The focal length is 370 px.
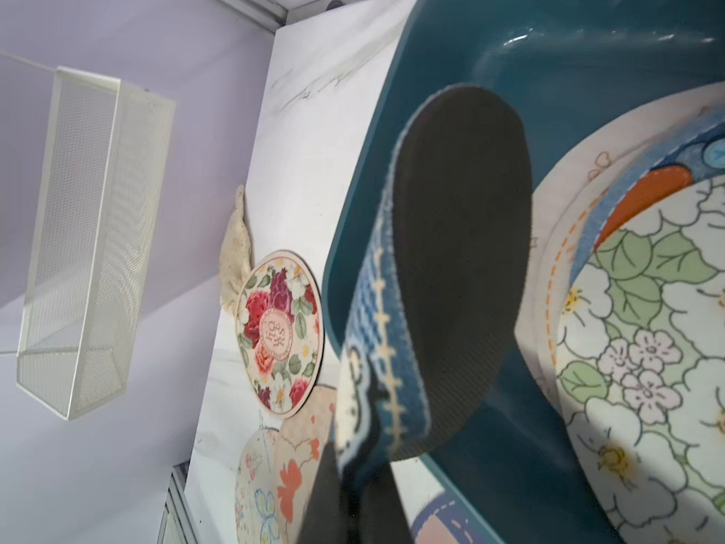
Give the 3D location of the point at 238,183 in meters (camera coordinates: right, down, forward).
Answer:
(-0.194, -0.129, 0.558)

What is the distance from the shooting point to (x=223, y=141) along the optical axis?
52.6cm

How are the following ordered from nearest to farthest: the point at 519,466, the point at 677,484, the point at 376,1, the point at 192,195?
the point at 677,484 < the point at 519,466 < the point at 376,1 < the point at 192,195

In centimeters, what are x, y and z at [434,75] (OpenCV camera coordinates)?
(4.8, -12.4, 24.4)

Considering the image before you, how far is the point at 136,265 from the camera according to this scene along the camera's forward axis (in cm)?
38.9

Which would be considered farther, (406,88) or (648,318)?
(406,88)

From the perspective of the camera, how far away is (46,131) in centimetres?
38.6

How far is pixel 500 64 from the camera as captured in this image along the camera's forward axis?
24.5 centimetres

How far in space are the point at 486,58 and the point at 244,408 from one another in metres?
0.458

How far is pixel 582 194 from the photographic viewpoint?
204mm

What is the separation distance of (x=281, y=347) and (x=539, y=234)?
0.305 metres

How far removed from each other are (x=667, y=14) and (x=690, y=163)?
0.071m

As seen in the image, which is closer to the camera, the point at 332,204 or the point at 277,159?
the point at 332,204

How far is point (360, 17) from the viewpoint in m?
0.365

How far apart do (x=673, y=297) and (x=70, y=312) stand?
22.57 inches

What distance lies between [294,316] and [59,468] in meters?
0.458

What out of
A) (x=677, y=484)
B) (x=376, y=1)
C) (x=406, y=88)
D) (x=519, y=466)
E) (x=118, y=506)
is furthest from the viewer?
(x=118, y=506)

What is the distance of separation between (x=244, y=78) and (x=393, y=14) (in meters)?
0.273

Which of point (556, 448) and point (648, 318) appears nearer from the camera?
point (648, 318)

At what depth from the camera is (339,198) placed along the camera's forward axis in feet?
1.224

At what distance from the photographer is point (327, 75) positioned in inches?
15.81

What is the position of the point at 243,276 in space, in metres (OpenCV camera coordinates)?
(-0.162, 0.004, 0.493)

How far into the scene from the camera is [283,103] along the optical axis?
0.467m
